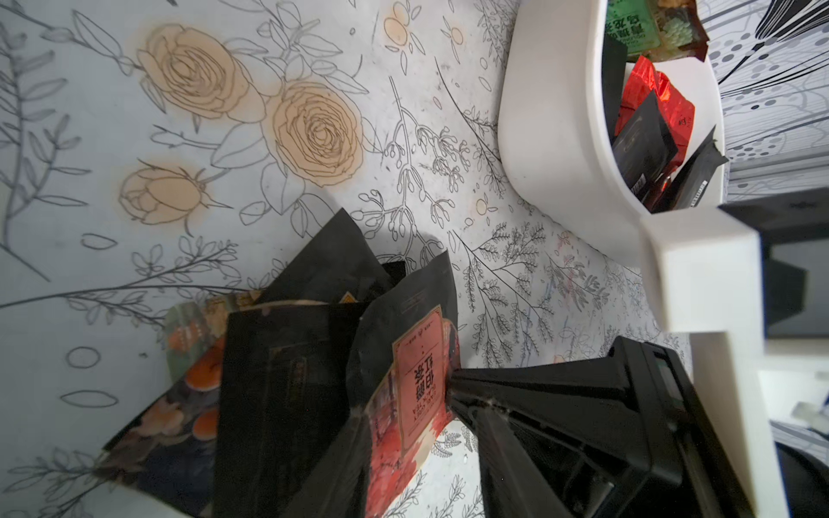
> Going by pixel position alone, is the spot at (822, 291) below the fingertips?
No.
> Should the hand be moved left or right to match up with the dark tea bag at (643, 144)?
Right.
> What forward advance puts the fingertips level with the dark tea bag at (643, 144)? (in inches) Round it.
6 inches.
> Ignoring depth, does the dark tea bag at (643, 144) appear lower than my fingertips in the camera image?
No.
